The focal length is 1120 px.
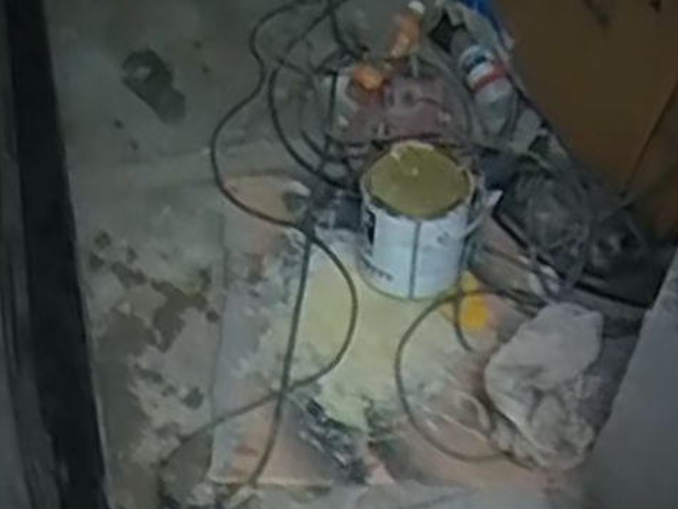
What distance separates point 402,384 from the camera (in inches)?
58.23

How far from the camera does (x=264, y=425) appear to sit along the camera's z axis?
1418 millimetres

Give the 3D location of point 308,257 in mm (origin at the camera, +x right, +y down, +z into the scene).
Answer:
(-43, 4, 1583)

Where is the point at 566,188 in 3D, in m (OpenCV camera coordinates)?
(0.318, -0.093, 1.592)

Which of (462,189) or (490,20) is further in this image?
(490,20)

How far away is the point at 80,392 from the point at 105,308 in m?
0.373

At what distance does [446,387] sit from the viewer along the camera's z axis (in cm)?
147.8

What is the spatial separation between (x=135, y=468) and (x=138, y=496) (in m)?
0.037

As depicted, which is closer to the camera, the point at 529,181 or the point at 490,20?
the point at 529,181

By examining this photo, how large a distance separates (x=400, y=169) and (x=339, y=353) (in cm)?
25.8

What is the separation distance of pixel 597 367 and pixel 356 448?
1.061ft

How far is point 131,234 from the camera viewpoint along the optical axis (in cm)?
162.1

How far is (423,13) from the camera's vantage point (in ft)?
6.154

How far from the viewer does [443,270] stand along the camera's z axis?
5.038 ft

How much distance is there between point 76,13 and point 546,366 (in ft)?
3.091

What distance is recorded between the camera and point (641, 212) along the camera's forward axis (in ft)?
5.129

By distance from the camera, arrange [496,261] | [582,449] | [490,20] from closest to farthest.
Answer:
[582,449], [496,261], [490,20]

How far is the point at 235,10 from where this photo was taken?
6.391 feet

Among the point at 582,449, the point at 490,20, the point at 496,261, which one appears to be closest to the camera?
the point at 582,449

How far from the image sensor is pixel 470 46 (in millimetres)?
1832

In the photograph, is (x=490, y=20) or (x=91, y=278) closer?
(x=91, y=278)

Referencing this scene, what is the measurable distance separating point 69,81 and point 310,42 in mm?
409

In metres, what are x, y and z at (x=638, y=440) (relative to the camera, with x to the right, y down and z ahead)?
(0.330, 0.206, 1.269)
